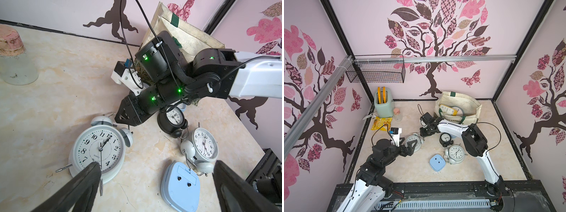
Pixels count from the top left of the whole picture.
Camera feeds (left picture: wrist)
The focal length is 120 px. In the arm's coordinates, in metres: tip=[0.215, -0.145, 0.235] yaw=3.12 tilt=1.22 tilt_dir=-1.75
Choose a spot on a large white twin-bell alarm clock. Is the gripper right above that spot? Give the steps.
Large white twin-bell alarm clock: pixel (98, 152)
Where the gripper would land: (113, 195)
Gap right in the image ≈ -0.051 m
Gap up in the image ≈ 0.064 m
Image right, in the arm's axes = (cos(yaw), sin(yaw)) = (cos(3.12), sin(3.12)) = (-1.000, 0.022)
Image up, in the arm's axes = (-sin(yaw), cos(yaw)) = (-0.022, -1.000)
Move = gap right × image right + gap up × image up = -0.051 × (-1.000, 0.022) + 0.064 × (-0.022, -1.000) = (0.050, -0.065) m
Goal = tip + move = (0.215, -0.145) + (0.050, -0.065) = (0.265, -0.210) m
Distance to move = √(0.050² + (-0.065)²) = 0.082 m
Lined up (within 0.02 m)? 0.082 ≥ 0.02, so no
